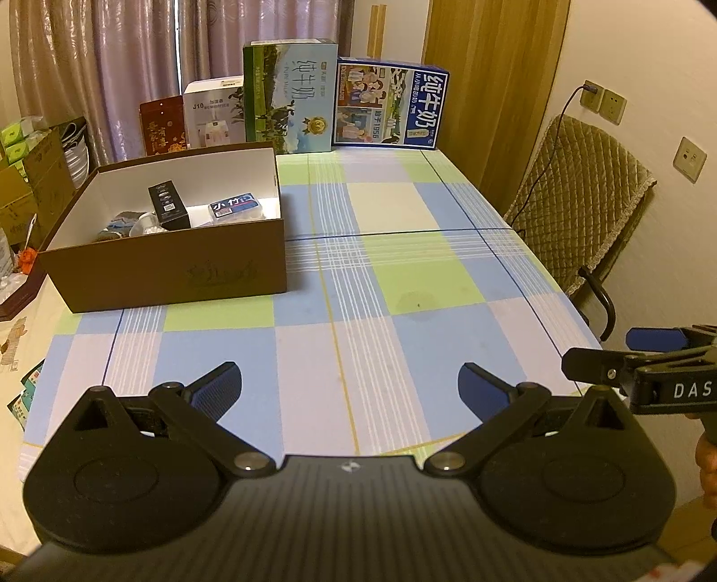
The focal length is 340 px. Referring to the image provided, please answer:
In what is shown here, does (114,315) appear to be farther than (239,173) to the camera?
No

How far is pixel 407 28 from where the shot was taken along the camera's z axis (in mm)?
774

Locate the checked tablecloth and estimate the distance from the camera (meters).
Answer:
(403, 278), 0.480 meters

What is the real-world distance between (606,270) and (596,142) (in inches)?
15.16

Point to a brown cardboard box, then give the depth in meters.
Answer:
(179, 269), 0.367 meters

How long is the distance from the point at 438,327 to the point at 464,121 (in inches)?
30.43

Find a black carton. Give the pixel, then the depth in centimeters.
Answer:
[168, 211], 42.0 centimeters

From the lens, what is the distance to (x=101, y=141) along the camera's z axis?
121.9 cm

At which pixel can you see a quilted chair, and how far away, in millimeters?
[583, 211], 787 millimeters

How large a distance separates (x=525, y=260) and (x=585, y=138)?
1.906 ft

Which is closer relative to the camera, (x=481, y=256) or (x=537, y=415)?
(x=537, y=415)

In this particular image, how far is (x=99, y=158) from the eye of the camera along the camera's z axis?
1.277m

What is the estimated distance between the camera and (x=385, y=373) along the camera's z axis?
0.362 metres

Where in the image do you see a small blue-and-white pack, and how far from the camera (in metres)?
(235, 207), 0.520 metres

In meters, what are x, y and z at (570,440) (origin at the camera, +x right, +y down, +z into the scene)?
(0.050, 0.036, 0.057)

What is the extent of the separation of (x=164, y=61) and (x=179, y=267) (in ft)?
4.721

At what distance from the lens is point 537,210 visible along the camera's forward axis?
972 millimetres

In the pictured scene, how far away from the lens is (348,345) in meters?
0.386

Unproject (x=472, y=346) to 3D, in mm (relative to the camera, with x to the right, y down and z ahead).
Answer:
(153, 80, 396)

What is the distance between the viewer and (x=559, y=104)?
2.764ft

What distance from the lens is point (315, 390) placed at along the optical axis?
34.0cm

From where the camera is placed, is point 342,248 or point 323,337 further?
point 342,248
